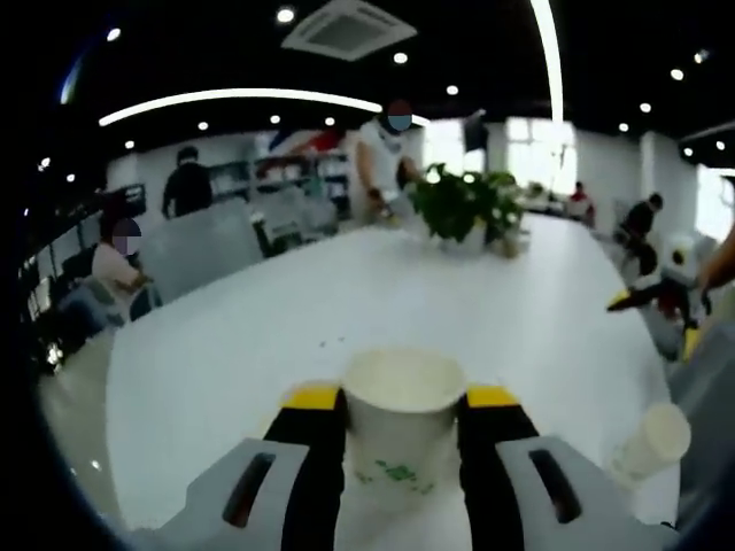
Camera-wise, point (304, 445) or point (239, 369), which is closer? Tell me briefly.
Point (304, 445) is nearer.
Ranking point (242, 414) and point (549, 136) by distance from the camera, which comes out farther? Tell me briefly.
Point (549, 136) is farther.
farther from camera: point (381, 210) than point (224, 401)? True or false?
True.
